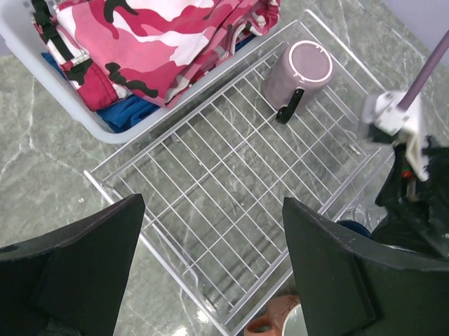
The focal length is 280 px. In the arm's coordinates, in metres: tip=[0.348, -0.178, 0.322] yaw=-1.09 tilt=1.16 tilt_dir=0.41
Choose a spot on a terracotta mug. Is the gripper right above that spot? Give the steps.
Terracotta mug: pixel (279, 306)
Spot straight below the gripper: (185, 231)
Offset right in the picture ≈ 0.134 m
Offset up in the picture ≈ -0.102 m
Picture right, in the arm's axes = (cos(yaw), sin(yaw)) = (cos(-1.09), sin(-1.09)) = (0.462, -0.887)
Picture up, in the arm's axes = (-sin(yaw), cos(yaw)) = (0.887, 0.462)
Move = offset right × picture right + offset up × picture up = 0.134 × (0.462, -0.887) + (-0.102) × (0.887, 0.462) = (-0.029, -0.166) m
New position = tip + move = (0.348, -0.178) + (-0.029, -0.166) = (0.319, -0.344) m
Length of the move = √((-0.029)² + (-0.166)²) = 0.169 m
Lined up (within 0.02 m)? 0.169 ≥ 0.02, so no
